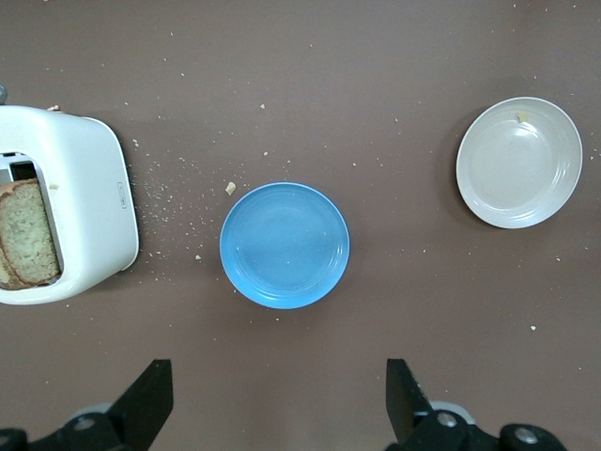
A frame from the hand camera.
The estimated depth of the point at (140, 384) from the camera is 0.127 m.
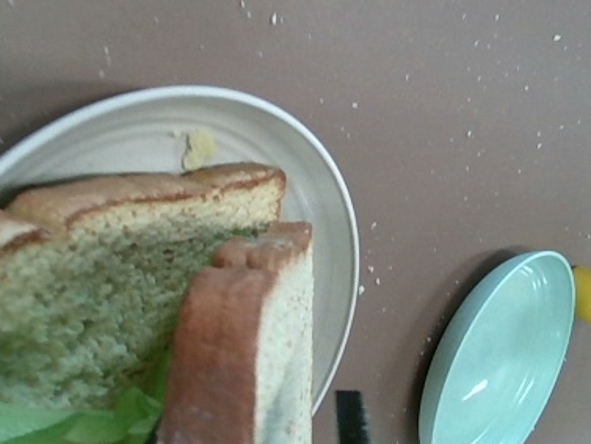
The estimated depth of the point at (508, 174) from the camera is 0.431 m.
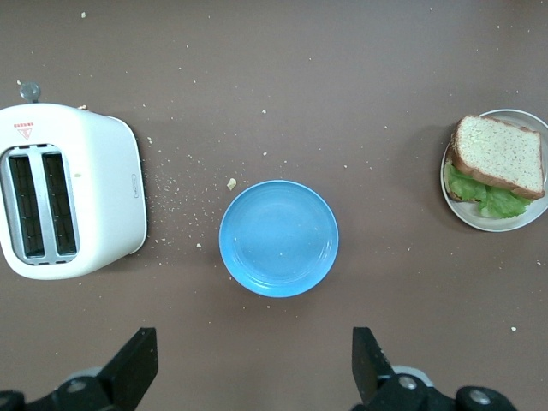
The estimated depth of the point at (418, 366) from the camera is 0.602 m.
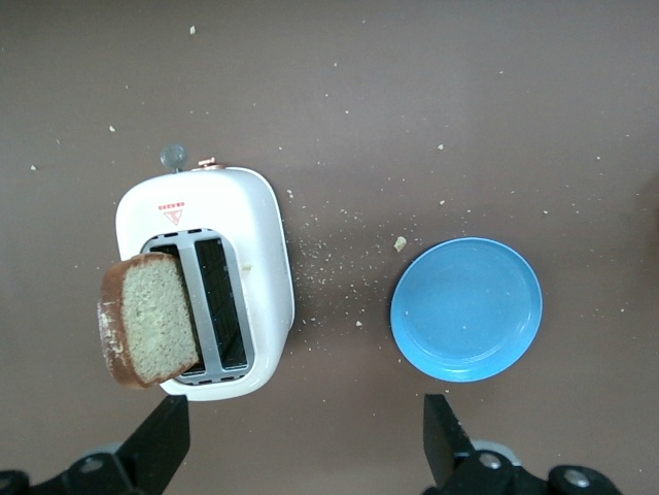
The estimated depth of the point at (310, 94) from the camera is 0.488 m.
